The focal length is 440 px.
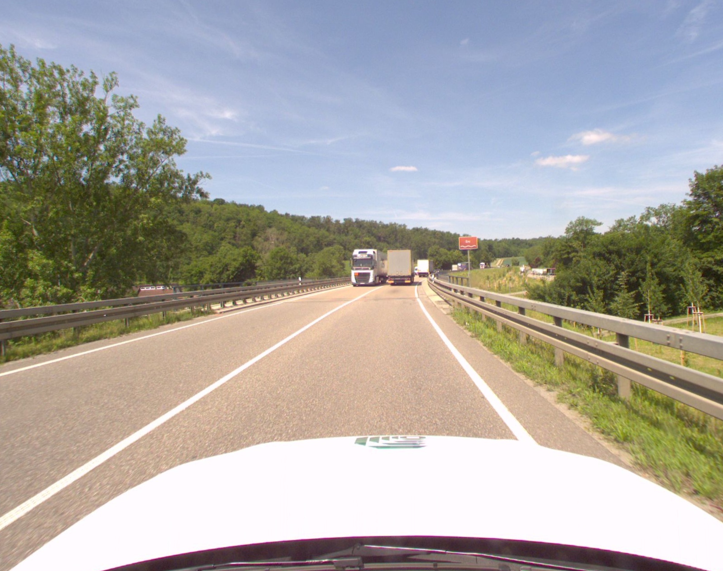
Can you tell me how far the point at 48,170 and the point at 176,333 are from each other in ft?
75.7

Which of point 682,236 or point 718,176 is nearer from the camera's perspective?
point 718,176

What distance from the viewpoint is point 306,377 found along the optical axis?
6.50 meters

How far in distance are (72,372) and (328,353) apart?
4.08m

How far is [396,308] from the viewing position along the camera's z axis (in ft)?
58.7

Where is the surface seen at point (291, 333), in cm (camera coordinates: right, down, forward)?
(-174, 118, 1117)

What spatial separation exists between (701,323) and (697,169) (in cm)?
2390

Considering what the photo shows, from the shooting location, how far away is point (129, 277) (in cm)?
3348

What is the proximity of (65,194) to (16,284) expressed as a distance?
689 cm

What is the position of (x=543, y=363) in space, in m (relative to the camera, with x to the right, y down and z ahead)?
(2.84, 1.19, 6.68)

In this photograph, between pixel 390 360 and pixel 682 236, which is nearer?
pixel 390 360

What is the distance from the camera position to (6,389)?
624cm

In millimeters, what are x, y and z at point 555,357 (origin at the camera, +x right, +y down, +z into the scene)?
(3180, 1149, 6993)

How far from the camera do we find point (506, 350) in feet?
25.1

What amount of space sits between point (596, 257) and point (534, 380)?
4926 centimetres

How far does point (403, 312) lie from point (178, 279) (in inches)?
1177

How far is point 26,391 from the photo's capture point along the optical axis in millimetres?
6062

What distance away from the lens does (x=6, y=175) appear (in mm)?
29351

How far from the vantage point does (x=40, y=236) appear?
28157 mm

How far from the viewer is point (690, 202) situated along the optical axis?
51.1 metres

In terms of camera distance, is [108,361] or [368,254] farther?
[368,254]

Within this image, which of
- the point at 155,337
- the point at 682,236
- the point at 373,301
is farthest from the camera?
the point at 682,236

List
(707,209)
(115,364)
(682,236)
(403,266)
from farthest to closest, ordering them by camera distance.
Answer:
1. (682,236)
2. (707,209)
3. (403,266)
4. (115,364)
